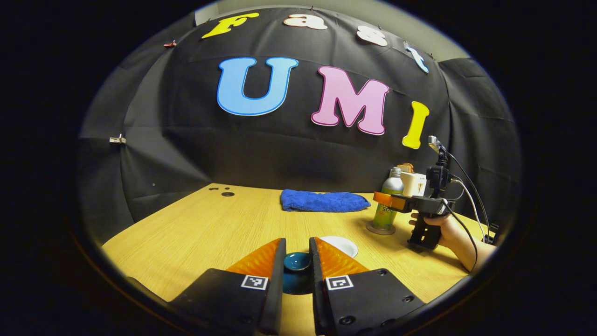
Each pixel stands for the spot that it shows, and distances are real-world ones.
Q1. Please estimate how far the spot at column 314, row 243 lies from the spot at column 250, row 121.
A1. ~574 mm

Q2. Which is the closer of the two, the spot at column 308, row 73 or the spot at column 374, row 168?
A2. the spot at column 308, row 73

Q3. Let me know the depth of the spot at column 314, row 243.
A3. ~127 mm

Q4. What's the camera depth reading for the spot at column 268, row 68?
A4. ~480 mm

